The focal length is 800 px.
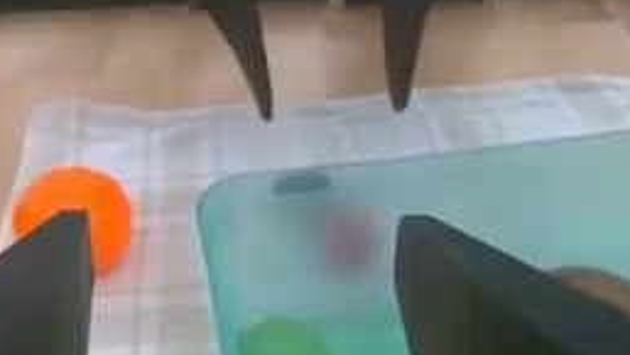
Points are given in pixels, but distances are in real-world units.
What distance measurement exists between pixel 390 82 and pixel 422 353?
308 millimetres

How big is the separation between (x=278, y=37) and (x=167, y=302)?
0.253m

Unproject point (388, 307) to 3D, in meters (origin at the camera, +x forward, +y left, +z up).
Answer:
(0.329, -0.027, -0.051)

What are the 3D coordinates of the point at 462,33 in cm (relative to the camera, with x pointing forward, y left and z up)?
(53.9, -9.3, 9.5)

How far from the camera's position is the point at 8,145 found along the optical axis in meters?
0.432

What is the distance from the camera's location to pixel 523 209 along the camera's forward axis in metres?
0.324

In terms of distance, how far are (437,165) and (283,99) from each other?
0.590ft

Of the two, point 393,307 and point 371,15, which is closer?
point 393,307

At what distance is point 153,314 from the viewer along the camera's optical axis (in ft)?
1.074

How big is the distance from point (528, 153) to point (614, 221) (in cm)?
4.7

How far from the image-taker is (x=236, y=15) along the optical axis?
37.5 cm

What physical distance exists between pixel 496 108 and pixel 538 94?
0.092 feet

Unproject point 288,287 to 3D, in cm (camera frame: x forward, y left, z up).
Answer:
(31.8, 1.2, -4.3)

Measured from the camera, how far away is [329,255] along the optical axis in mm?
318

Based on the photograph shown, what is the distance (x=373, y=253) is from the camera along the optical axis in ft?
1.056

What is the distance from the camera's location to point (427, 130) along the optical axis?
44.3 cm

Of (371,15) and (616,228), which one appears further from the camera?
(371,15)

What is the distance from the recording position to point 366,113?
45.6 centimetres

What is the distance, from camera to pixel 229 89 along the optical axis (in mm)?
483

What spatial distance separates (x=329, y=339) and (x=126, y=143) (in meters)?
0.168
